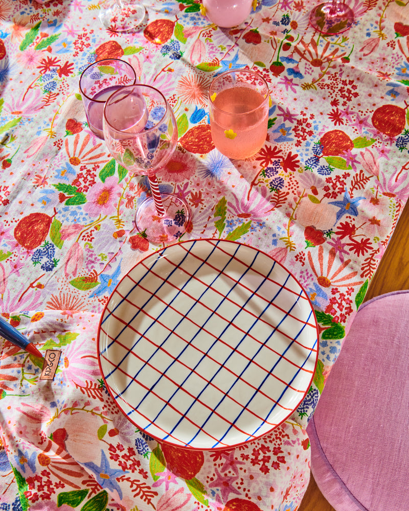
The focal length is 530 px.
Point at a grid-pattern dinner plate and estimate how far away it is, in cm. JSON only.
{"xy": [208, 343], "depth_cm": 61.1}
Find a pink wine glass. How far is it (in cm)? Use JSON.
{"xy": [146, 154], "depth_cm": 58.1}
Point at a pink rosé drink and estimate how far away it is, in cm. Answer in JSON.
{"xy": [238, 113], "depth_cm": 67.8}
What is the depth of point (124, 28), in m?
0.834
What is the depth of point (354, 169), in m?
0.704
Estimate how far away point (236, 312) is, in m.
0.622
